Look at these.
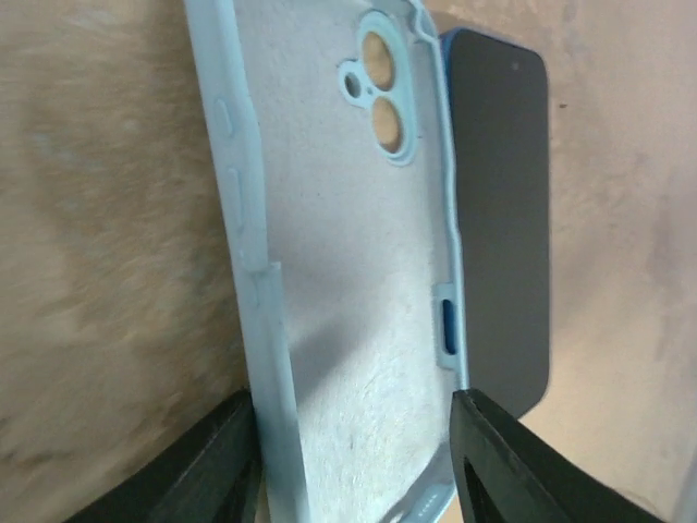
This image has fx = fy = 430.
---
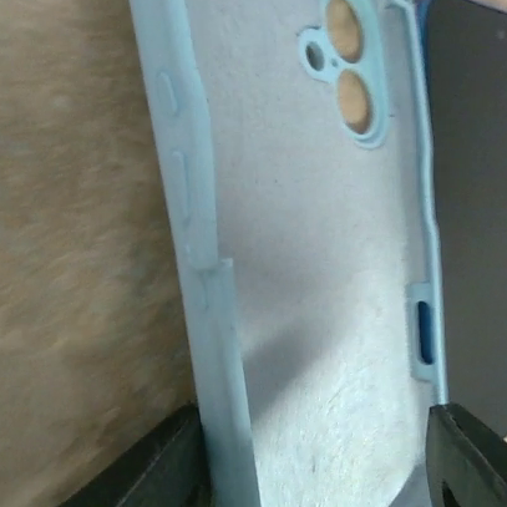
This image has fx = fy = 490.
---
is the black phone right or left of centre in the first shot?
right
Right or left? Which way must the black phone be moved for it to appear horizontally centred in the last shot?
left
